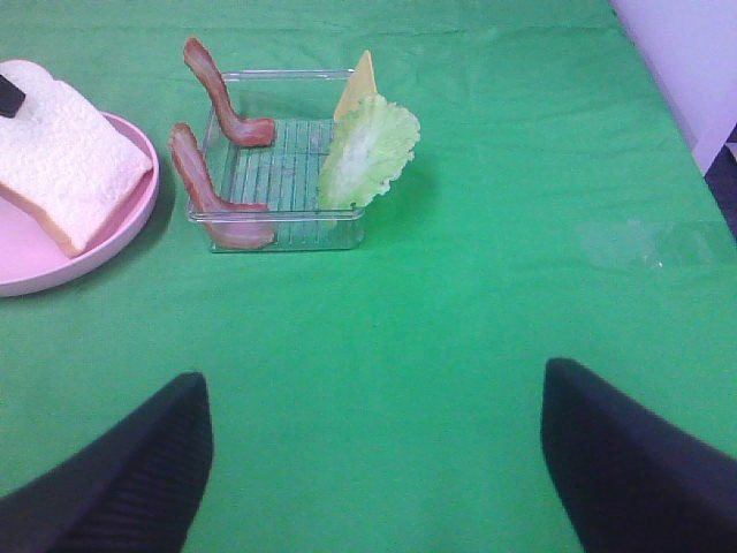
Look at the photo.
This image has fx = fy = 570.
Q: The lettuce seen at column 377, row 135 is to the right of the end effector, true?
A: Yep.
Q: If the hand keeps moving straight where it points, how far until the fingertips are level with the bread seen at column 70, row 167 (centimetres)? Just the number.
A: 36.2
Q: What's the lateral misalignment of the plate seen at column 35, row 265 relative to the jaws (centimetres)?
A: 24.3 left
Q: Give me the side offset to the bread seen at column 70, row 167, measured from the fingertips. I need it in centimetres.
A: 23.0 left
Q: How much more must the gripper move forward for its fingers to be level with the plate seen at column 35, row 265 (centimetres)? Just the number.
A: 30.7
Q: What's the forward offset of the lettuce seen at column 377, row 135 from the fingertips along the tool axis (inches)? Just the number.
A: 13.9
